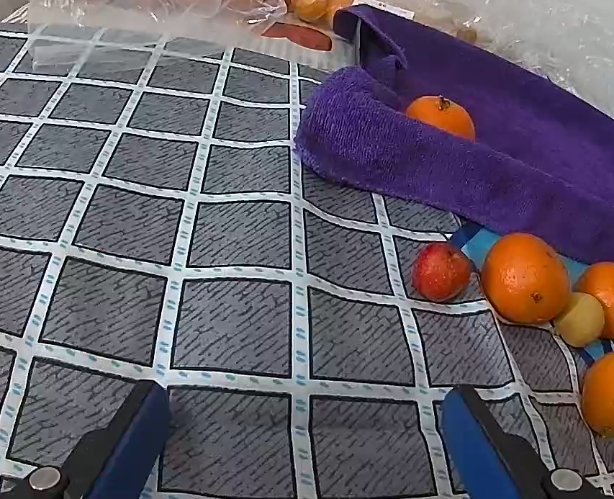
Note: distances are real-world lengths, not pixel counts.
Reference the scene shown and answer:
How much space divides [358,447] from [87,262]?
4.17 inches

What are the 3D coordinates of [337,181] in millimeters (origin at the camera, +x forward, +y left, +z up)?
(201, -14, 31)

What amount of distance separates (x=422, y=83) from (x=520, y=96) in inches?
4.44

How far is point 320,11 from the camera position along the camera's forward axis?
371 millimetres

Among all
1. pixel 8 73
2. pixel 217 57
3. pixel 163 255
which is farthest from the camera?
pixel 217 57

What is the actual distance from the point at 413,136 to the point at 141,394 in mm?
154

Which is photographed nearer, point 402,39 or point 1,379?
point 1,379

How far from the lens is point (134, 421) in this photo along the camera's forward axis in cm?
8.7

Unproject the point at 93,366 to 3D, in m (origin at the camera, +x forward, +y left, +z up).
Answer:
(0.114, 0.062, -0.033)

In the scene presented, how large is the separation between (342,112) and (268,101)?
60 mm

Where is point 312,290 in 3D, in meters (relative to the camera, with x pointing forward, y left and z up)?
(0.152, -0.002, -0.014)

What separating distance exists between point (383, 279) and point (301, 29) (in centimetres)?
27.9

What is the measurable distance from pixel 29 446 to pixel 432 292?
145mm

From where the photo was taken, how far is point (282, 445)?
0.113 m

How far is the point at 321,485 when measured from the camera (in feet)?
0.350

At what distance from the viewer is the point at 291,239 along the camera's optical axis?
164 millimetres

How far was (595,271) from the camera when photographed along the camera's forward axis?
184 mm

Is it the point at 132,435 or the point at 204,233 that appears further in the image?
the point at 204,233

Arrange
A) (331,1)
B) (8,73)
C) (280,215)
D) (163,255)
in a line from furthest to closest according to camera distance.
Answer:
(331,1) → (8,73) → (280,215) → (163,255)

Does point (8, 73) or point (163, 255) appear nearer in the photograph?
point (163, 255)

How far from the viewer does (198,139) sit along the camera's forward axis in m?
0.199

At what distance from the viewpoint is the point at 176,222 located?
6.34 inches

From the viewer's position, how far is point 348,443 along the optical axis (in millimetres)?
118
